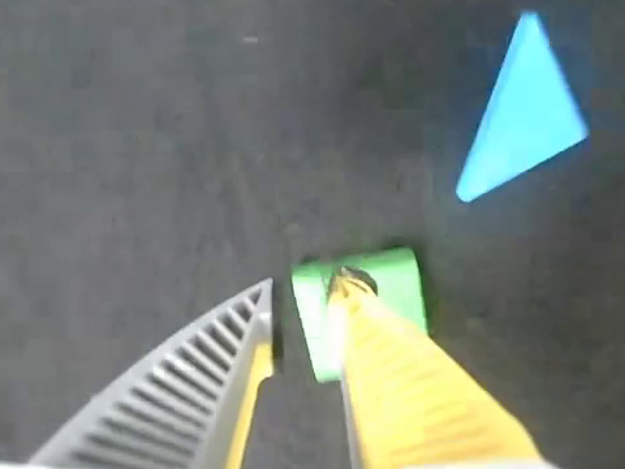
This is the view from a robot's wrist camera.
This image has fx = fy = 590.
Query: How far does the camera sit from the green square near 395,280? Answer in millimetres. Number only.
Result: 161
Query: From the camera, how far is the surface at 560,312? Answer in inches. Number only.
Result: 6.9
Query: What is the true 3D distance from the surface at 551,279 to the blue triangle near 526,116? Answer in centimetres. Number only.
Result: 5.2
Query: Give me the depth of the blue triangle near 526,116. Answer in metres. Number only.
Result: 0.143
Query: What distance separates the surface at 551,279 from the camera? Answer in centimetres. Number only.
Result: 17.0
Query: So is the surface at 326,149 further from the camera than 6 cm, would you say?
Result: Yes
